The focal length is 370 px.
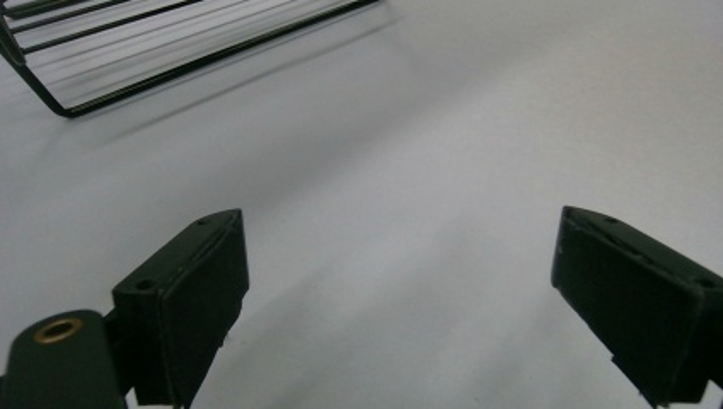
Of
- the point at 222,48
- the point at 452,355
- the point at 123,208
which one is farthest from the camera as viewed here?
the point at 222,48

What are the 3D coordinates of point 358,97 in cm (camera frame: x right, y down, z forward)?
(-0.1, -5.2, 18.3)

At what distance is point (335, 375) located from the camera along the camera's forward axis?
0.359ft

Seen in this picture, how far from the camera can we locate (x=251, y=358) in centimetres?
11.1

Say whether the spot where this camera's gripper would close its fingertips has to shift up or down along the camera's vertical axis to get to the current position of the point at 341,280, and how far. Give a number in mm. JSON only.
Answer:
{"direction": "down", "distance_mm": 20}

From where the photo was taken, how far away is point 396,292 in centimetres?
12.5

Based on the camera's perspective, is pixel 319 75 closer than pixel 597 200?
No

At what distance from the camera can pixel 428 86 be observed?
19.0cm

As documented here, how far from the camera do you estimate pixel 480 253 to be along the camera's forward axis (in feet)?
0.443

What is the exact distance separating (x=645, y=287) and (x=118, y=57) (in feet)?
0.787

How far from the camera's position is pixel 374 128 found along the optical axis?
170 mm

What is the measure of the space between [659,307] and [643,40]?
0.232 m

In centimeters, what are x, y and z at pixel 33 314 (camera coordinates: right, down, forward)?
(-10.4, 3.5, 11.6)

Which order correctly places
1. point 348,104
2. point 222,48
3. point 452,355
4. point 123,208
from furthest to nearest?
point 222,48 > point 348,104 > point 123,208 > point 452,355

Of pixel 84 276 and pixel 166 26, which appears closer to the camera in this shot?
pixel 84 276

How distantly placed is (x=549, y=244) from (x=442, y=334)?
0.056m

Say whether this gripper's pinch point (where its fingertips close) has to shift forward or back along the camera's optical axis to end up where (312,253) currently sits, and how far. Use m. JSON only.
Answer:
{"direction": "forward", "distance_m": 0.020}

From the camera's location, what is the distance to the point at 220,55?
197mm

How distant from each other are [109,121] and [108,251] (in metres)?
0.070

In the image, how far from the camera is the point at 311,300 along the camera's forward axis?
4.82 inches

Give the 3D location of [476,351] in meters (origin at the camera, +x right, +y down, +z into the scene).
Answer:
(0.036, 0.046, 0.115)

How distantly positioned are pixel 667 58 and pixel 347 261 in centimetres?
22.6

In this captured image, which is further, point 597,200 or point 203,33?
point 203,33

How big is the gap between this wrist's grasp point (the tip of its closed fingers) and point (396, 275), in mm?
25

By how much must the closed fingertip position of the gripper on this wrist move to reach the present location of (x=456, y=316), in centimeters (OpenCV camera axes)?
(2.1, 3.0, 0.9)

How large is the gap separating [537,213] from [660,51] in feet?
0.522

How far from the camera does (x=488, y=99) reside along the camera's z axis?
186 mm
